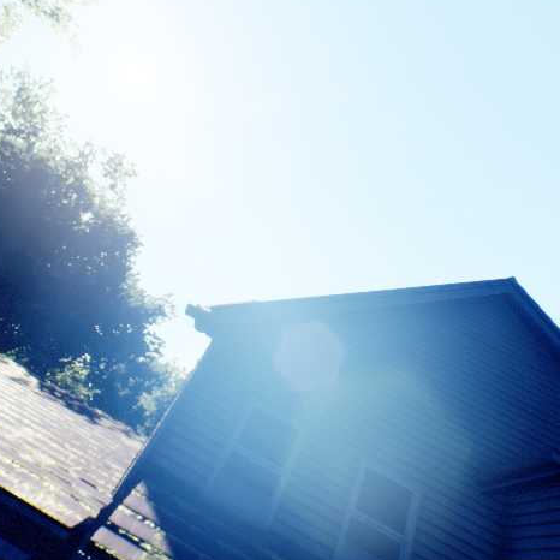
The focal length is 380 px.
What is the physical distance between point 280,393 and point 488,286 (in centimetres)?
538

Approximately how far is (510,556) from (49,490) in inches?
252

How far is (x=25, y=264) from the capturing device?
105ft

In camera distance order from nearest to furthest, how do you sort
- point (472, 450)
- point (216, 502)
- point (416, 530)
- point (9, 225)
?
point (216, 502)
point (416, 530)
point (472, 450)
point (9, 225)

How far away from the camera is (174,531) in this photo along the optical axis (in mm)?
4357

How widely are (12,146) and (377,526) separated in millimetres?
34241

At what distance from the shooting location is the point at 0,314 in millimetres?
31033

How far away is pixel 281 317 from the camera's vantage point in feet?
22.5

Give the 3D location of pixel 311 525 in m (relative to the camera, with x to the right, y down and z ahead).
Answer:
(0.45, 3.52, 5.36)

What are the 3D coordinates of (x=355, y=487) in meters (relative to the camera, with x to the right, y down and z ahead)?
(1.14, 3.17, 5.76)

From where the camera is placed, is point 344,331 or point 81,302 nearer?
point 344,331

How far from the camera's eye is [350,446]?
6.18m

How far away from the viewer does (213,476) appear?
539 cm

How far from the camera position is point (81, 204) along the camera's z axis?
34.0 m

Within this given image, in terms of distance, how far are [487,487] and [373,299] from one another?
361 centimetres

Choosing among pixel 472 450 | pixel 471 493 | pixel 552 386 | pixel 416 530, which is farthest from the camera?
pixel 552 386

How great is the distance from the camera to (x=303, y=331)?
7.29 m

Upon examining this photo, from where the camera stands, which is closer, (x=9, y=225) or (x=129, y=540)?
(x=129, y=540)

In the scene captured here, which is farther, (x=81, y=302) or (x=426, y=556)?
(x=81, y=302)

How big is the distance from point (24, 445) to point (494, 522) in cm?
710

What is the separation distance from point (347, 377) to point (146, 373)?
66.9 metres

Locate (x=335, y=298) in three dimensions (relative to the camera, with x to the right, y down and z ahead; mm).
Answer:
(1053, 374, 7310)

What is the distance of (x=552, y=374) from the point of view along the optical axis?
26.5 feet
